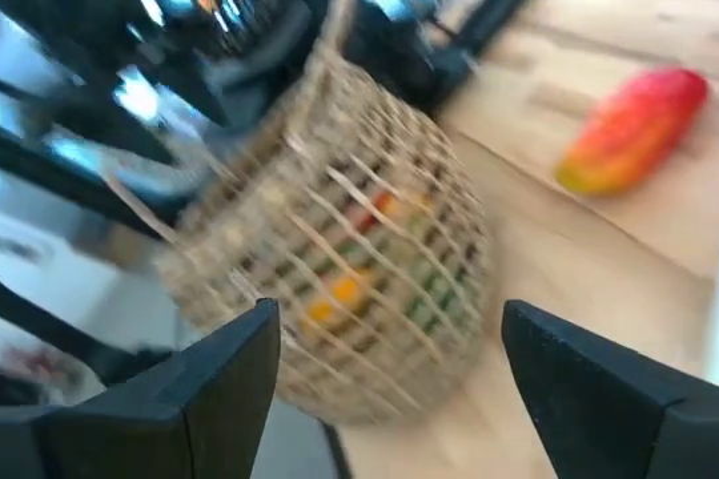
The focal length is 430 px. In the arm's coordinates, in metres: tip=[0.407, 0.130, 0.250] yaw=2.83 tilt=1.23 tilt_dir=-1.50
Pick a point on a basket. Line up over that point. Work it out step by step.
Basket: at (349, 253)
Going straight down, the gripper lands at: (703, 476)
Error right in the picture ~ -0.123 m
Error up in the picture ~ 0.143 m
Picture right, in the arm's axes = (cos(yaw), sin(yaw)) = (cos(2.83), sin(2.83)) = (-0.952, 0.307)
Picture up, in the arm's axes = (-sin(yaw), cos(yaw)) = (-0.307, -0.952)
Move = error right * picture right + error up * picture up = -0.123 * (-0.952, 0.307) + 0.143 * (-0.307, -0.952) = (0.073, -0.174) m
Target = tip + move = (0.407, 0.130) + (0.073, -0.174) = (0.480, -0.044) m
Length of the move = sqrt(0.073**2 + (-0.174)**2) = 0.189 m
Lined up to begin with (within 0.02 m)? 0.189 >= 0.02, so no
